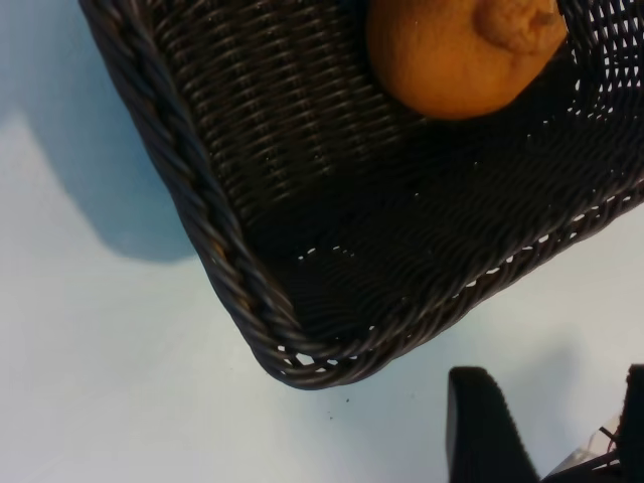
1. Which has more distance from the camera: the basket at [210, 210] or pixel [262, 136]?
pixel [262, 136]
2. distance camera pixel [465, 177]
about 9 inches
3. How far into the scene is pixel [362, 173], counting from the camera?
about 9 inches
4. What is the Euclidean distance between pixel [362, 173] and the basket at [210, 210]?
about 4 inches
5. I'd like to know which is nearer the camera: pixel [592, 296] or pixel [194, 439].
pixel [194, 439]
